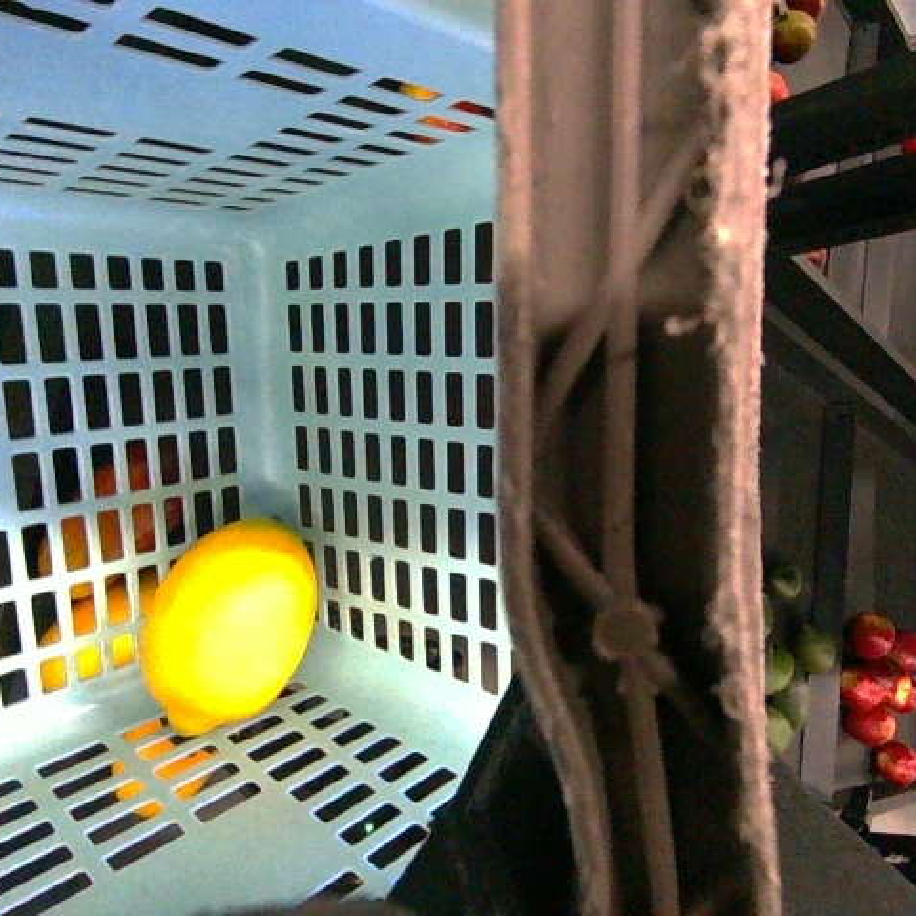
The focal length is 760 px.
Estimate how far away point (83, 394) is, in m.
0.286
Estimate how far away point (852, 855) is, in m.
0.057
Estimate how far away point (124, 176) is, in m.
0.246
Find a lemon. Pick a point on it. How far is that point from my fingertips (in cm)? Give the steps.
Where the fingertips would meet: pixel (597, 606), depth ≈ 10.2 cm
Lemon: pixel (224, 621), depth ≈ 29.4 cm
Forward = object depth − fingertip depth = 29.4 − 10.2 = 19.2 cm
Right of the fingertips ≈ -12.5 cm
Down from the fingertips ≈ 4.1 cm
Total distance = √(forward² + right² + down²) = √(19.2² + (-12.5)² + 4.1²) = 23.3 cm
